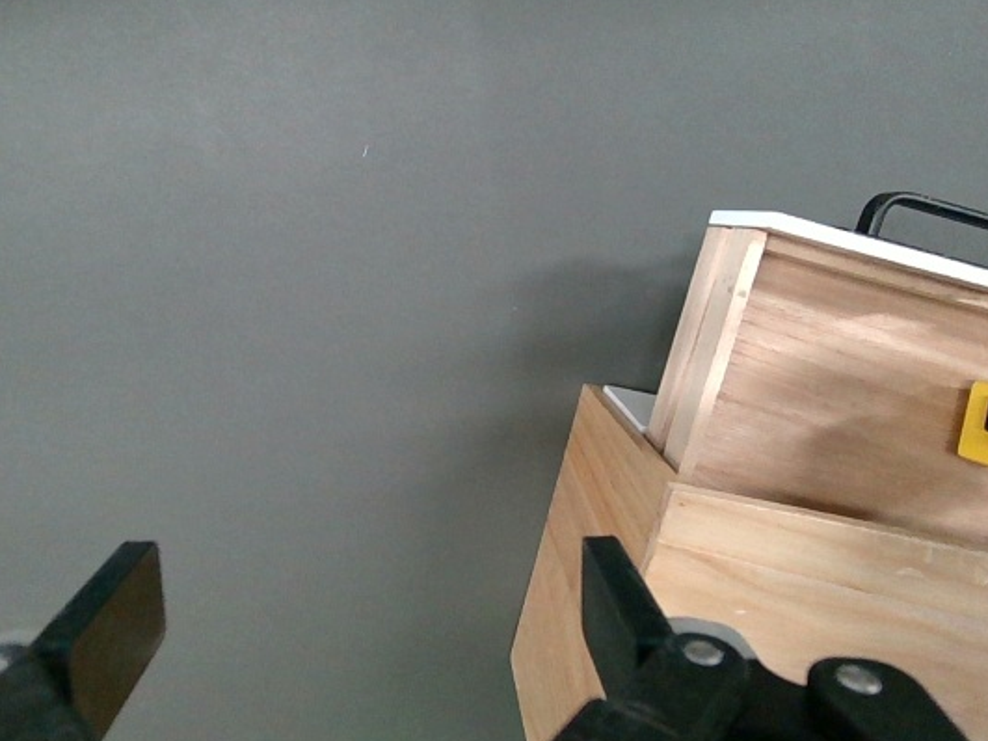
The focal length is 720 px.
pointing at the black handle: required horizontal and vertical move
10.6 inches right and 3.9 inches up.
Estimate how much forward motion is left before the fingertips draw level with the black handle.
10.0 inches more.
